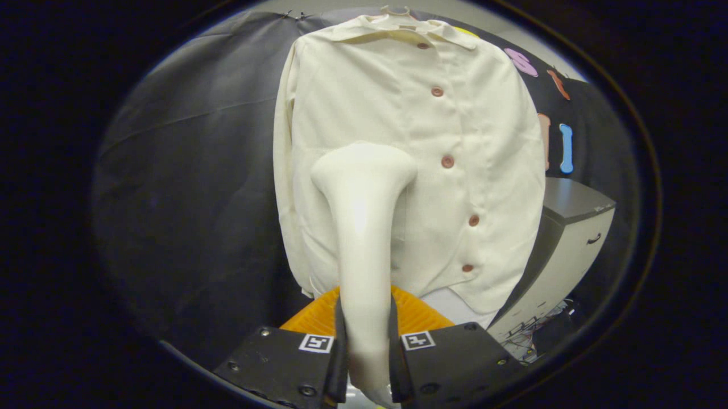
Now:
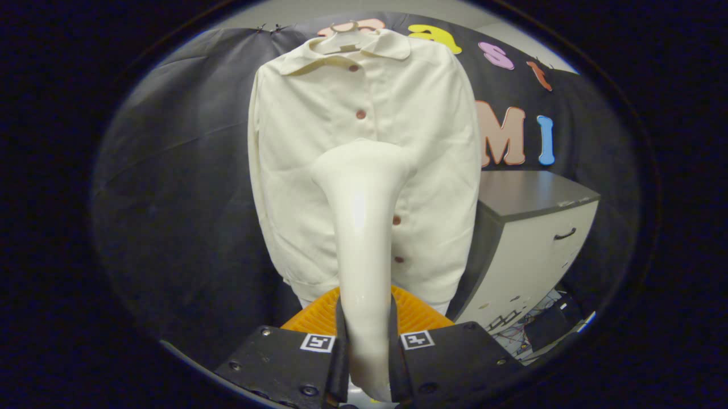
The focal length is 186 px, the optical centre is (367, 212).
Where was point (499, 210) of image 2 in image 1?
[560, 212]
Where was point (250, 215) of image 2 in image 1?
[265, 210]
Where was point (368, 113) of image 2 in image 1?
[446, 92]
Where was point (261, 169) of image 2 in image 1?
[295, 146]
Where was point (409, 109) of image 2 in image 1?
[486, 96]
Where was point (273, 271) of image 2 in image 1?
[289, 278]
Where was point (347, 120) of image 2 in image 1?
[421, 95]
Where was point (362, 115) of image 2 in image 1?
[438, 92]
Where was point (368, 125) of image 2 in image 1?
[448, 103]
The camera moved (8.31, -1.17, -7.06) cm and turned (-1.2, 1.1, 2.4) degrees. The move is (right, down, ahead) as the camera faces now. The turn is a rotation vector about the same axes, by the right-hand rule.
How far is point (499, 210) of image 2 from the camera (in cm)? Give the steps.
Match in image 1: (560, 212)
Lens distortion: too large to triangulate
Depth: about 24.3 cm
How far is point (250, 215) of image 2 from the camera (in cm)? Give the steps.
Match in image 1: (265, 210)
Lens distortion: too large to triangulate
Depth: about 42.7 cm
